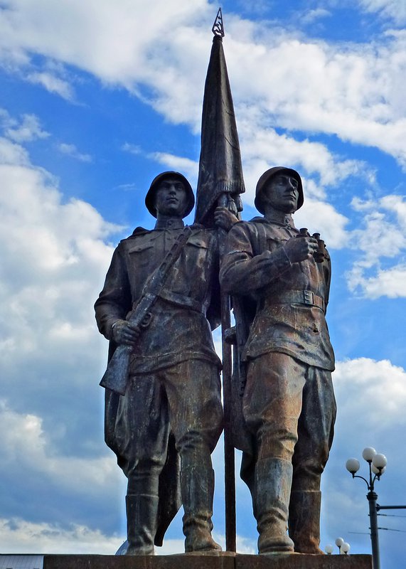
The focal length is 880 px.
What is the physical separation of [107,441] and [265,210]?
9.58 ft

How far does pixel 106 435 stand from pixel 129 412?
16.7 inches

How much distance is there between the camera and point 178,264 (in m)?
9.17

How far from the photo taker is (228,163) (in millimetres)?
10156

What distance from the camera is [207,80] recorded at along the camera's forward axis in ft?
35.5

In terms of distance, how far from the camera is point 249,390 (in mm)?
8211

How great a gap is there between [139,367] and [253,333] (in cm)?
116

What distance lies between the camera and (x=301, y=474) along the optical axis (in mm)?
8125

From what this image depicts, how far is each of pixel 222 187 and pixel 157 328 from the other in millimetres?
2007

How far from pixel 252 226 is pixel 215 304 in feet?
3.15

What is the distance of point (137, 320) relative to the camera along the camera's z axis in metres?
8.83

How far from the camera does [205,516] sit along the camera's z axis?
25.8 feet

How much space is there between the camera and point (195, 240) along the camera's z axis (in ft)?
30.7

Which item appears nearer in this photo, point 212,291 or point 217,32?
point 212,291

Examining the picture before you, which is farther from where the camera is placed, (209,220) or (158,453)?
(209,220)

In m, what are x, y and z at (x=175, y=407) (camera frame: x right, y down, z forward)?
(-0.25, 1.16, 8.34)

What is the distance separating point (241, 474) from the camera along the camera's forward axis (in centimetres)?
830

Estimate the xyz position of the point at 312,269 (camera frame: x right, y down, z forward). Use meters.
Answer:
(1.09, -0.15, 8.84)

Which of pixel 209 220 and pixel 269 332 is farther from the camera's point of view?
pixel 209 220

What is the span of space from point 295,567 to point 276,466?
0.88 metres

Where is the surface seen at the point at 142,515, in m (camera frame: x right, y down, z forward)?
(-0.56, 2.13, 8.16)
